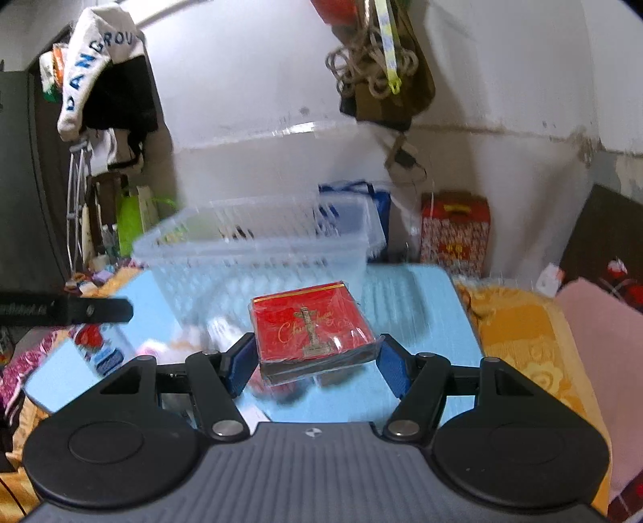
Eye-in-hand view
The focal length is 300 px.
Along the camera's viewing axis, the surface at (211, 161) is 1133 mm out.
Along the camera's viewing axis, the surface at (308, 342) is 132 mm out.
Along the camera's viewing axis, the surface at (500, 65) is 728 mm out.
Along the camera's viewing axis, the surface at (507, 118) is 810 mm out.
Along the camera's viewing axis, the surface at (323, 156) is 1038 mm out.
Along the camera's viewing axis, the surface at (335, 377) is 278 mm out.
